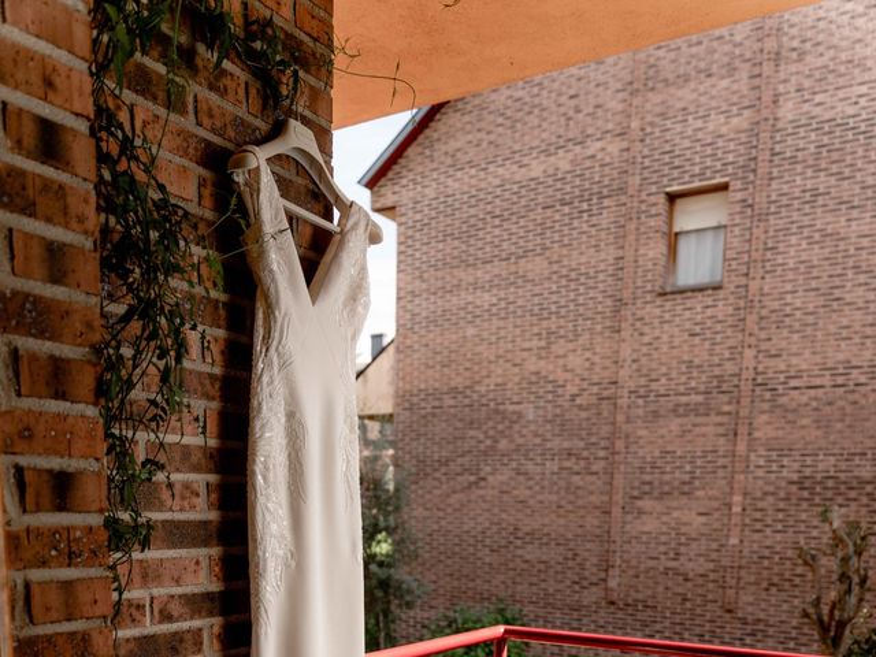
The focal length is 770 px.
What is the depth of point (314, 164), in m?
1.50
